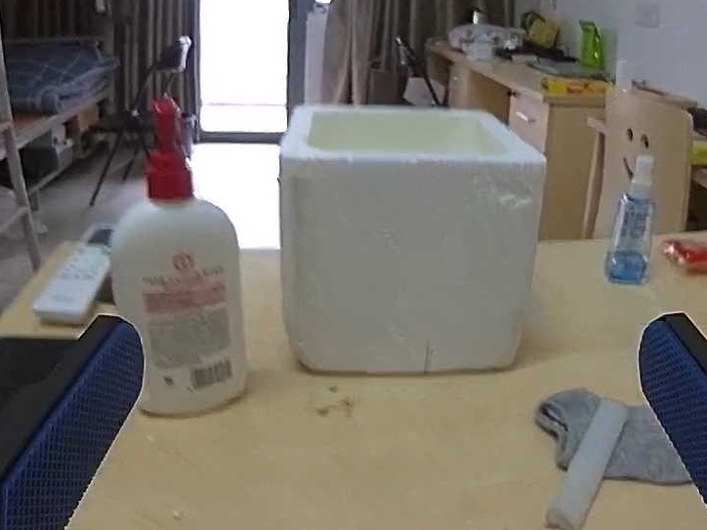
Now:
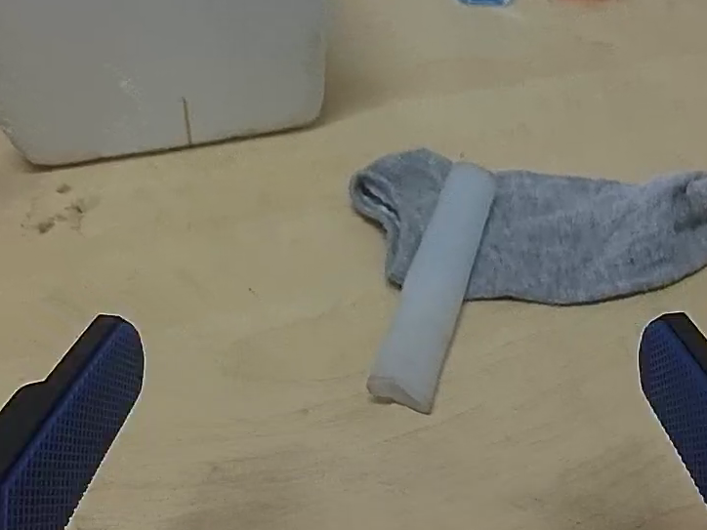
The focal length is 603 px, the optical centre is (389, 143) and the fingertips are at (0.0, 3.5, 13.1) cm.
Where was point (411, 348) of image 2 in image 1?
[570, 498]
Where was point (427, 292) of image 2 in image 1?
[581, 470]
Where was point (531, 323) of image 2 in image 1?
[643, 493]
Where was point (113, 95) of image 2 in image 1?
[381, 333]
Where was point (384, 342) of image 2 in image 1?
[554, 498]
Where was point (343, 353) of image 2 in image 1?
[529, 506]
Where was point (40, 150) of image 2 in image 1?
[318, 360]
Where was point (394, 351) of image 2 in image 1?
[560, 501]
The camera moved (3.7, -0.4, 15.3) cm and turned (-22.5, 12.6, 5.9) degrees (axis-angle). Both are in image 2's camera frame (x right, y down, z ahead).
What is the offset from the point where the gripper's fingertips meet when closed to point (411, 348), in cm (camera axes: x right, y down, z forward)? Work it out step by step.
Match in image 1: (570, 498)
Lens distortion: too large to triangulate
Depth ~ 18.6 cm
Right of the camera ~ 0.7 cm
Down from the camera ~ 6.6 cm
Offset = (right, down, depth) - fingertips = (0.7, 6.6, 18.6) - (0.0, 3.5, 13.1) = (0.7, 3.1, 5.5) cm
Between the fingers? no
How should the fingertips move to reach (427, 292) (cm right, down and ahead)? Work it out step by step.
Match in image 1: (581, 470)
Lens distortion: too large to triangulate
Depth ~ 20.3 cm
Right of the camera = (x - centre x) * depth / focal length = (427 - 389) * 20.3 / 603 = 1.3 cm
Down from the camera = (y - centre y) * depth / focal length = (292 - 143) * 20.3 / 603 = 5.0 cm
Offset = (right, down, depth) - fingertips = (1.3, 5.0, 20.3) - (0.0, 3.5, 13.1) = (1.3, 1.5, 7.2) cm
Between the fingers? no
